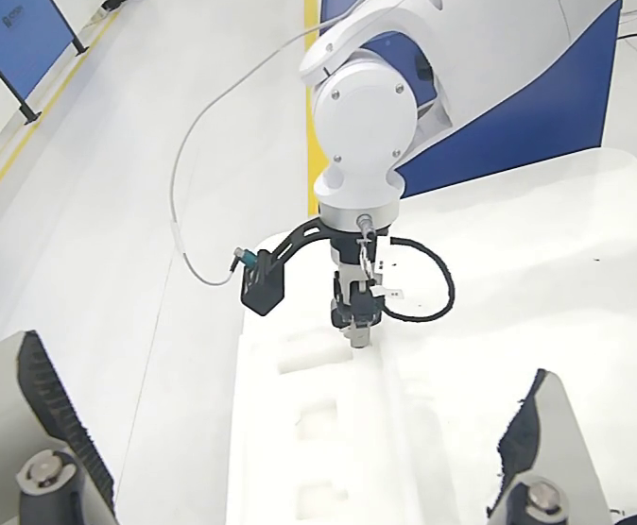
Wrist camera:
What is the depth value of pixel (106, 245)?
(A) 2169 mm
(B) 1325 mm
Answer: A
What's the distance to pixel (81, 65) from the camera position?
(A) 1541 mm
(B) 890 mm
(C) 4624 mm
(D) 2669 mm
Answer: C
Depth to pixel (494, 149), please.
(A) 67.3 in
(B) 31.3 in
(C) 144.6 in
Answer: B
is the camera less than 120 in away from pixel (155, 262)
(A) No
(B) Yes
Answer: B
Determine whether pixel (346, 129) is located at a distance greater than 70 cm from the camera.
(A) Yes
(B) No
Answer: B
